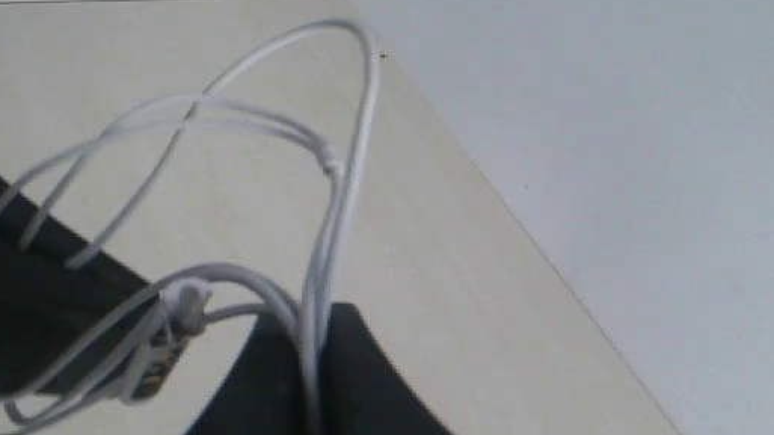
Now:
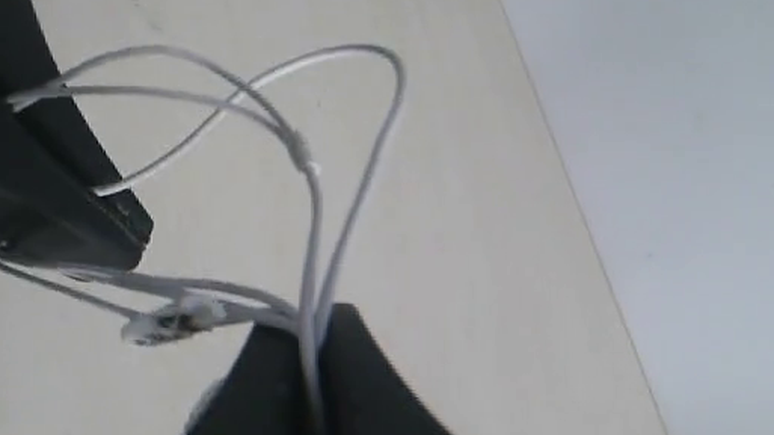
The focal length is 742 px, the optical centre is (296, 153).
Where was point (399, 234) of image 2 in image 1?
out of view
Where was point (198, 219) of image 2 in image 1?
out of view
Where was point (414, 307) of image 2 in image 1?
out of view
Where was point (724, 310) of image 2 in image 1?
out of view
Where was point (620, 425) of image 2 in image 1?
out of view
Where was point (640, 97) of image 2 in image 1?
[685, 276]
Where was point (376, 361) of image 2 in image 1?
on the gripper
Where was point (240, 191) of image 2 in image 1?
out of view
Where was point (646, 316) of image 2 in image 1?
out of view
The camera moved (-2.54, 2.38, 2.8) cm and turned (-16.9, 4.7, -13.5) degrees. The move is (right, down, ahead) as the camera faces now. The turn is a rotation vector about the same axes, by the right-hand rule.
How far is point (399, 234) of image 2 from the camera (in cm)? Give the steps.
Same point in image 1: out of view, so can't triangulate
Depth by eye ≈ 53.8 cm
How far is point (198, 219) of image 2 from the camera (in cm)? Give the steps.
Same point in image 1: out of view, so can't triangulate
Depth by eye ≈ 46.8 cm
